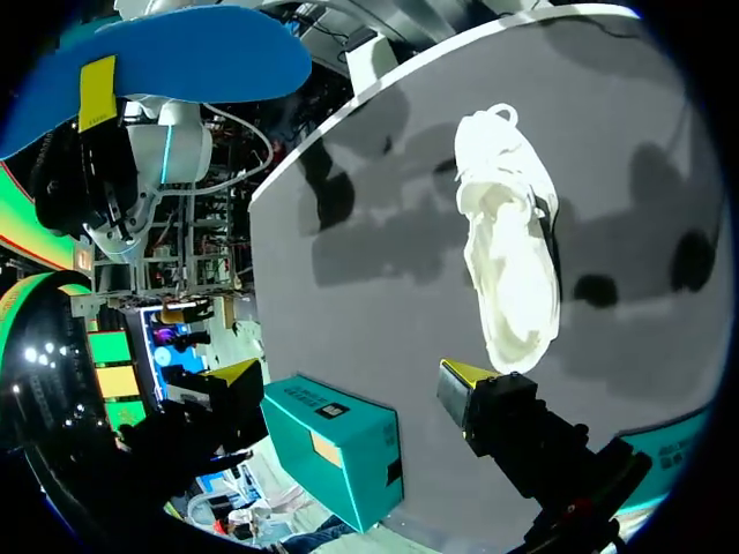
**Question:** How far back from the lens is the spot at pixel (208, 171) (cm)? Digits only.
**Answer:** 204.1

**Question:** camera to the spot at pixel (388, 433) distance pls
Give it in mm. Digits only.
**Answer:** 387

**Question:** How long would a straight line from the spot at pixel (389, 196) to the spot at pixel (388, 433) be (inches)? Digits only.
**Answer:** 16.8

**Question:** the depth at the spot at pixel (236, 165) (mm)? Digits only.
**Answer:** 2218

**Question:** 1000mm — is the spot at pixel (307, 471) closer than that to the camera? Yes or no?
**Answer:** yes

